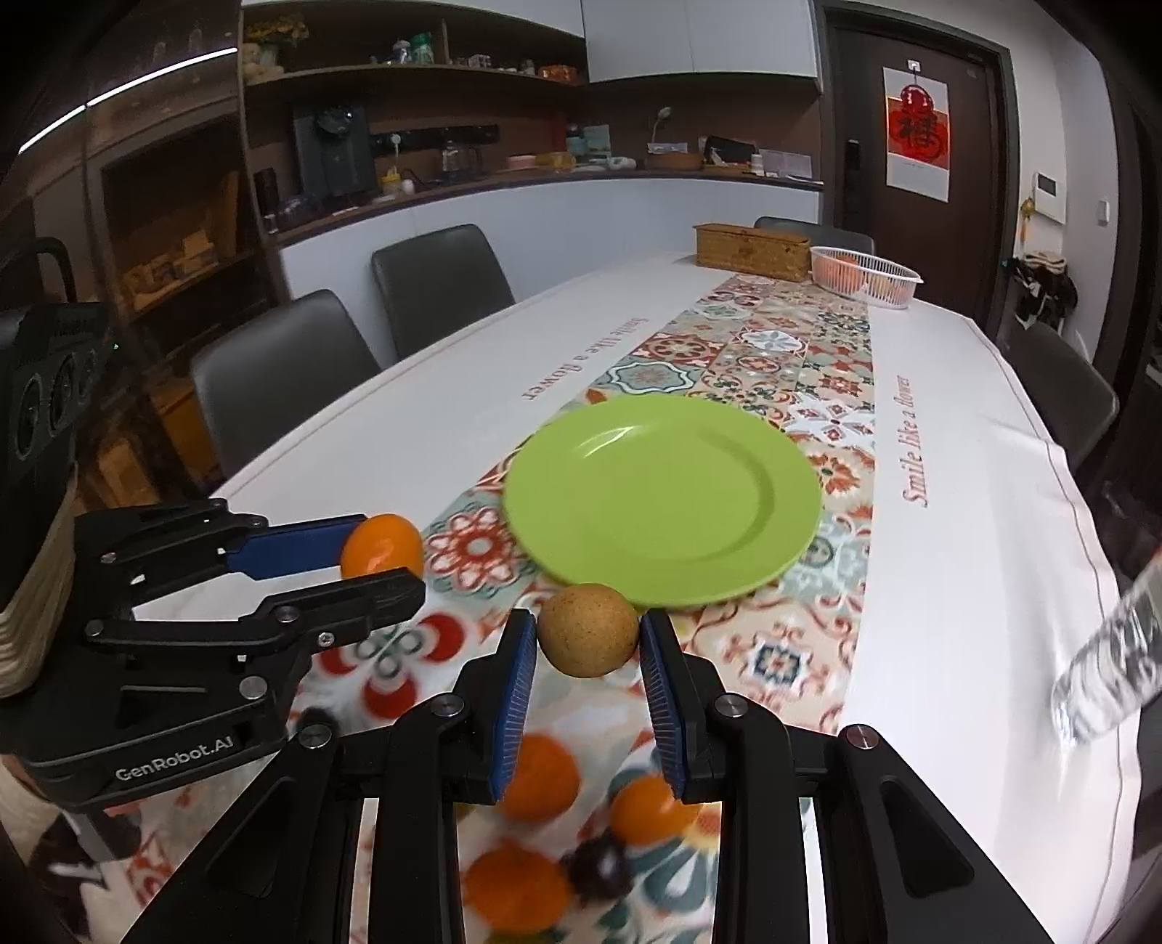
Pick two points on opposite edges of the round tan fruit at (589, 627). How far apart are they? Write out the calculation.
True size ≈ 2.5 cm
Edges: (589, 584), (589, 678)
Size in pixels = 678 - 584 = 94 px
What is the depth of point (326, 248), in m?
0.772
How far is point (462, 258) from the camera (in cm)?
102.2
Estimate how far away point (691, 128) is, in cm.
150.9
